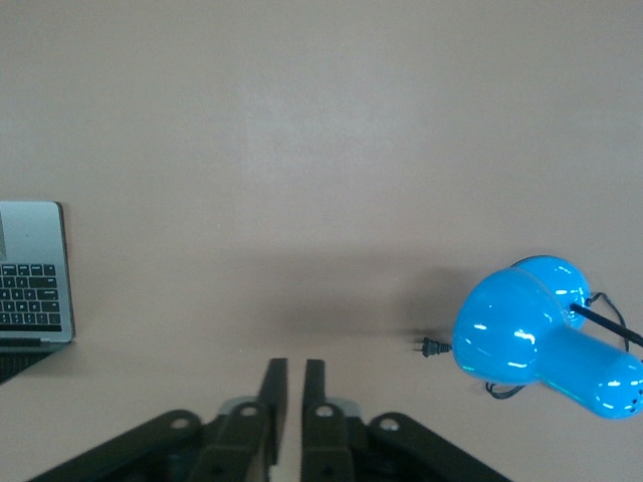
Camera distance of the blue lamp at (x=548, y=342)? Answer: Roughly 320 millimetres.
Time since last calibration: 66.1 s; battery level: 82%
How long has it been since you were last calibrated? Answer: It has been 66.1 s since my last calibration.
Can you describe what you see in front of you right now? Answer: I see a plain, light greyish-beige surface with a glossy blue lamp lying on the right, its black cord and plug beside it. Part of a silver laptop with black keys is at the left edge. My two black gripper fingers are at the bottom of the view.
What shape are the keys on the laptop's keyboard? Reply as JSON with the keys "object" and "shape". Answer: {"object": "laptop keys", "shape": "rectangular"}
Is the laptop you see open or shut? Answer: Open
